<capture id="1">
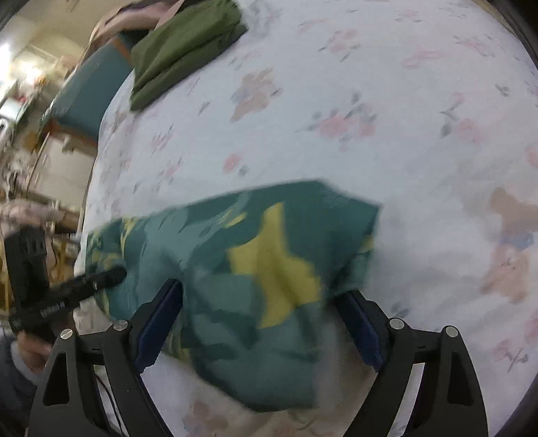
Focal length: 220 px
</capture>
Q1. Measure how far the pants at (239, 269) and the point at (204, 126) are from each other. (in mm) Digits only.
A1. 164

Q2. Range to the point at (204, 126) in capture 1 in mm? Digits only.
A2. 195

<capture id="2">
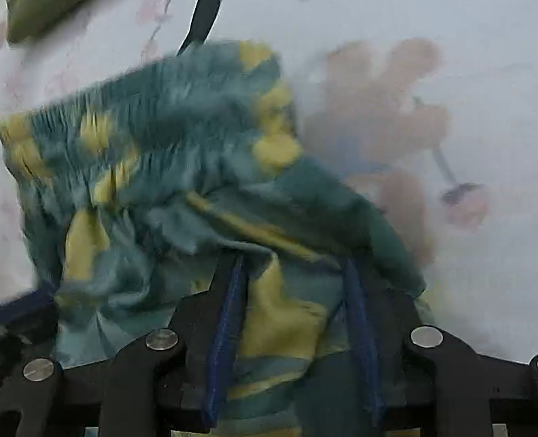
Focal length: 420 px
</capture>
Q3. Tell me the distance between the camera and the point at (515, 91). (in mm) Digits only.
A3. 91

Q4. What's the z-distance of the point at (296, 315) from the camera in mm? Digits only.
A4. 106

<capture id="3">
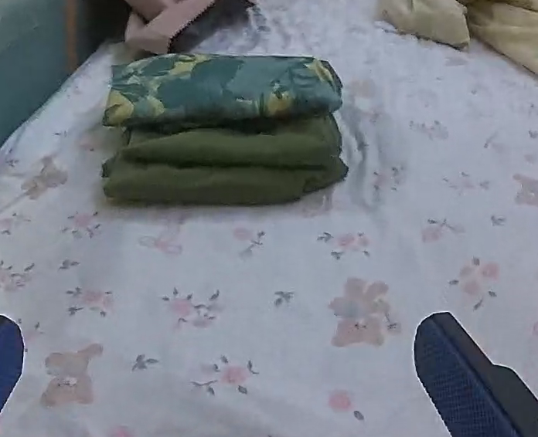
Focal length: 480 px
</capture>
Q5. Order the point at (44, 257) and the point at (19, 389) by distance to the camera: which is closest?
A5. point at (19, 389)

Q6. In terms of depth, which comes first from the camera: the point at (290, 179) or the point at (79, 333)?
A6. point at (79, 333)

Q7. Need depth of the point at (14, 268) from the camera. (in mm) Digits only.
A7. 433

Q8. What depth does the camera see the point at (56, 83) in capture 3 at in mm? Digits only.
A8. 753

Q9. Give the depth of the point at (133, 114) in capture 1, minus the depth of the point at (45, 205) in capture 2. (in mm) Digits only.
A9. 184

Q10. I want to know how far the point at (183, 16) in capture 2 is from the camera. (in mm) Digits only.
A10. 173

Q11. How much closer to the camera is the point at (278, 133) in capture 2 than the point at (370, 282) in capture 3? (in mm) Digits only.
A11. 300

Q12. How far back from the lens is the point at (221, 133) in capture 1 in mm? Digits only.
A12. 179

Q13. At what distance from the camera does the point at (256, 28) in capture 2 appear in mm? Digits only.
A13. 146

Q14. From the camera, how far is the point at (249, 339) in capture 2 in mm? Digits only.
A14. 104

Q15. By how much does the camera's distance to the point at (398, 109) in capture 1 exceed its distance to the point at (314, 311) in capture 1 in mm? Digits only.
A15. 23

